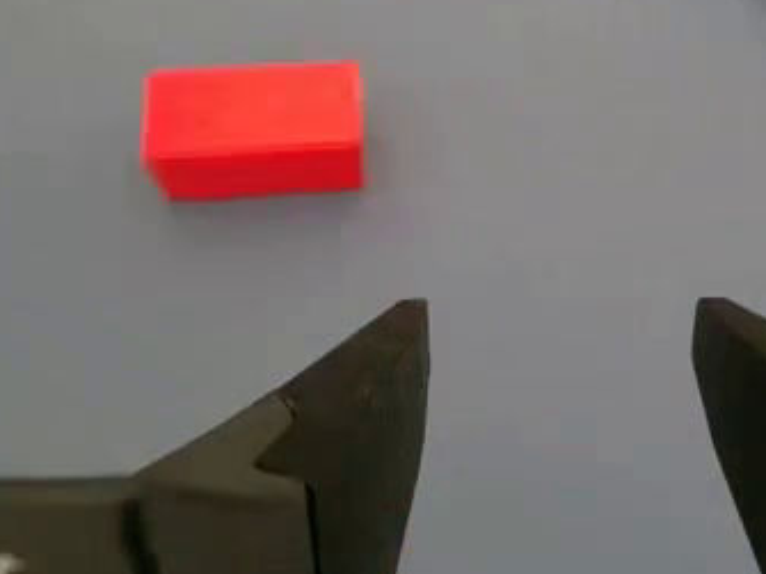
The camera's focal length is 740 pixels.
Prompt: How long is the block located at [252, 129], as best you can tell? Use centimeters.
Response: 6.0 centimeters, roughly.

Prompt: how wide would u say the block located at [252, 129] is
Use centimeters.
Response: Maybe 3.9 centimeters.

